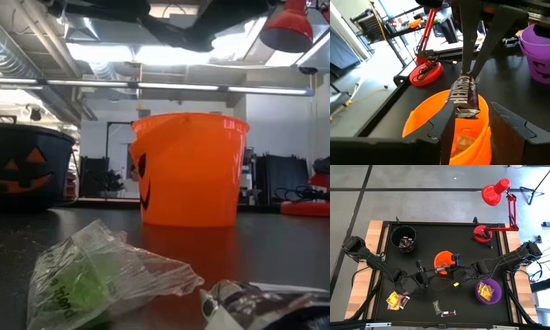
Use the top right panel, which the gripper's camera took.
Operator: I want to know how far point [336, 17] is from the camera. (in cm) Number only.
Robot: 393.2
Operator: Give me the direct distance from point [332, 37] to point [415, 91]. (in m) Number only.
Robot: 4.693
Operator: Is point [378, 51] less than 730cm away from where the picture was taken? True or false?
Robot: true
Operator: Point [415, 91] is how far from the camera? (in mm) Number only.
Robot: 578
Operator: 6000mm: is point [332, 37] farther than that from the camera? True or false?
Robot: false
